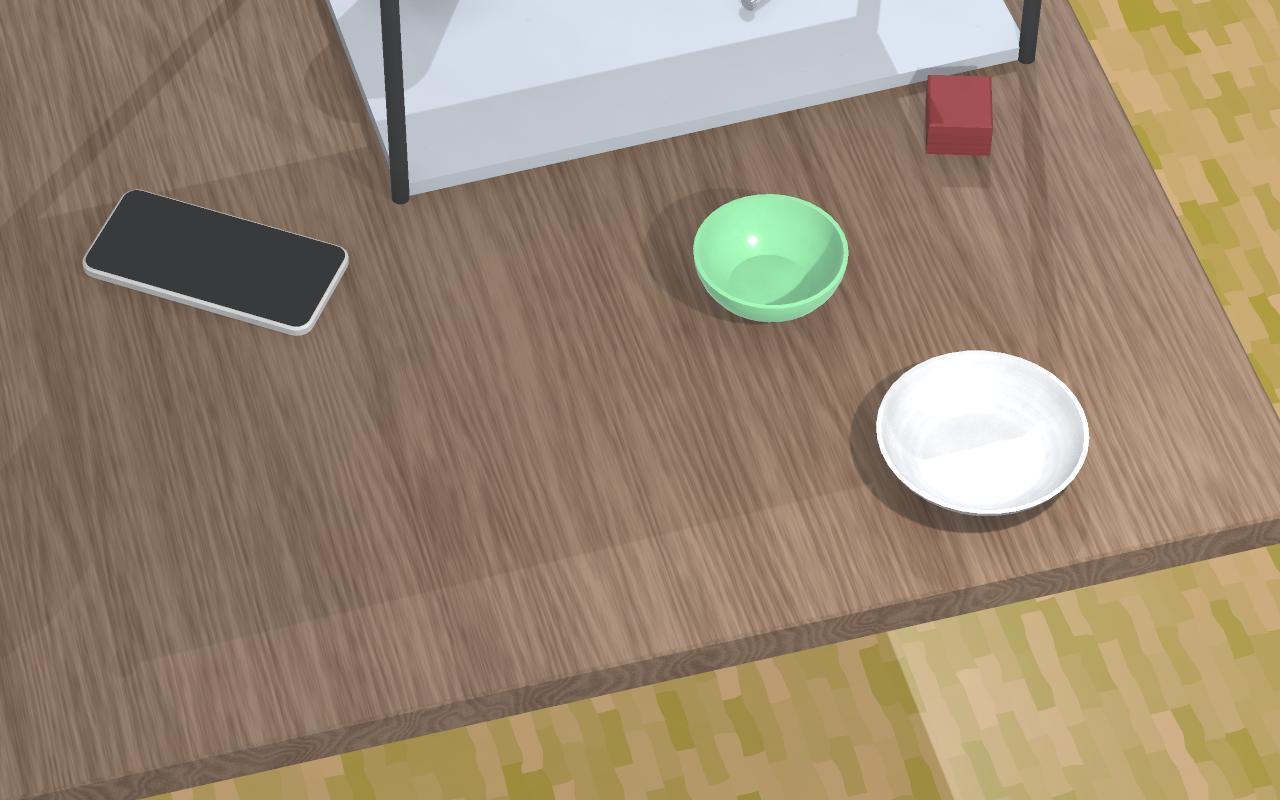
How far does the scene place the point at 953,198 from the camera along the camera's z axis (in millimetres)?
2574

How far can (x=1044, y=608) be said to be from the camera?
10.227 ft

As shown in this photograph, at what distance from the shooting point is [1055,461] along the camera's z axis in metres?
2.418

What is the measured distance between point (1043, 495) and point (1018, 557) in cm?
4.1

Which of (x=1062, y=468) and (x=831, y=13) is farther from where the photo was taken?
(x=831, y=13)

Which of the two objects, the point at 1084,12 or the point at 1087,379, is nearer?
the point at 1087,379

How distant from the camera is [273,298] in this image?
250.3 cm

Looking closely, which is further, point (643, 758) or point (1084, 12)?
point (1084, 12)

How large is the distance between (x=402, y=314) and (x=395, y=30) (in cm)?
18.4

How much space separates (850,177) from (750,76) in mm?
104

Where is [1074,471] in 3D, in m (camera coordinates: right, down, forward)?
(0.263, 0.043, 2.388)

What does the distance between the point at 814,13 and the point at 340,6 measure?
0.321m

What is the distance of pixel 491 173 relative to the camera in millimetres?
2581

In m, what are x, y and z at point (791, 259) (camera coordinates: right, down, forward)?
(0.097, -0.090, 2.533)

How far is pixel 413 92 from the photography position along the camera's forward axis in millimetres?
2617

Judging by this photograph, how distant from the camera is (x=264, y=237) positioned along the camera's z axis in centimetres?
253.6

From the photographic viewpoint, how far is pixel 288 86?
2636 mm
